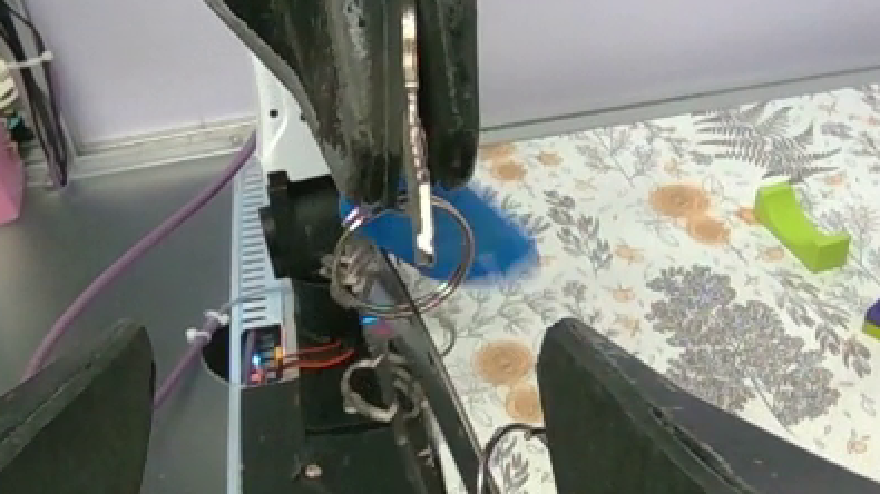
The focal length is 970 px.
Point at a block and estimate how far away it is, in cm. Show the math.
Location: (823, 248)
Opposite edges: (761, 186), (840, 265)
Size in the image = sqrt((840 - 761)^2 + (265 - 186)^2) = 112 px
Actual size: about 8.1 cm
Distance from the camera = focal length * actual size / size in the image = 970 * 8.1 / 112 = 70.2 cm
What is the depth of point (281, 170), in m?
0.581
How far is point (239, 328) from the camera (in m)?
0.706
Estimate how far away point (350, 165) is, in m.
0.132
